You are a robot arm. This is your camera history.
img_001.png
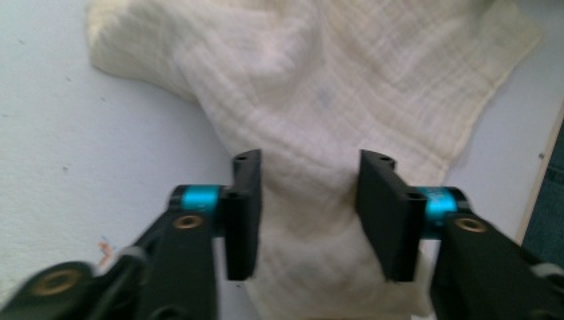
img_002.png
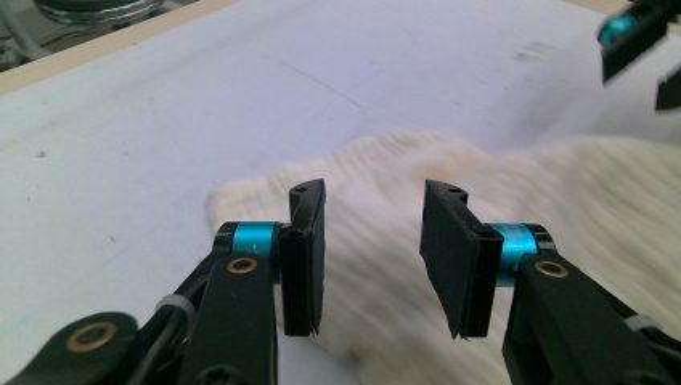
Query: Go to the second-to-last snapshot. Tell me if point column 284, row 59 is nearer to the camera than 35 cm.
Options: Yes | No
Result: Yes
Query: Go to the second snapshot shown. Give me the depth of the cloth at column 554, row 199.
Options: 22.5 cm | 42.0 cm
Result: 22.5 cm
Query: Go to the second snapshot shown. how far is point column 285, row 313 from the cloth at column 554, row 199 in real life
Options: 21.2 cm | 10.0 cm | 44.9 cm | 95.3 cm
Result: 21.2 cm
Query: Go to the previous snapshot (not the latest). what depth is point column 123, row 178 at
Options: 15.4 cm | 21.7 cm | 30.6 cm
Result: 15.4 cm
